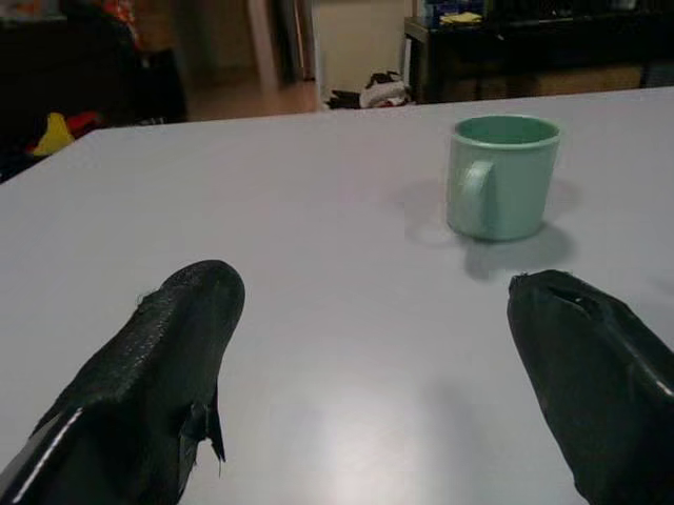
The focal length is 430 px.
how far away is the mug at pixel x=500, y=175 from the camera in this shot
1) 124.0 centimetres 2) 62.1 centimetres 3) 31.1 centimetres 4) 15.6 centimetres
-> 3) 31.1 centimetres
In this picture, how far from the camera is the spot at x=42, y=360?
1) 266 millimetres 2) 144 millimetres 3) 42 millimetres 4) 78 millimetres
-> 1) 266 millimetres
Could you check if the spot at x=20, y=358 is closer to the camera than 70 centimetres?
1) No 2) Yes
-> 2) Yes
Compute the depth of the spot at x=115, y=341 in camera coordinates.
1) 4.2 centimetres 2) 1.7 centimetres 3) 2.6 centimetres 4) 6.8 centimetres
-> 4) 6.8 centimetres
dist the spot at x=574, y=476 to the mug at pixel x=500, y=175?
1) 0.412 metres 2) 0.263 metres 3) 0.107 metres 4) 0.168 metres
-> 2) 0.263 metres
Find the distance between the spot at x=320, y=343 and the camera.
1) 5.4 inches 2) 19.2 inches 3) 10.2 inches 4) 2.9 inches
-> 3) 10.2 inches
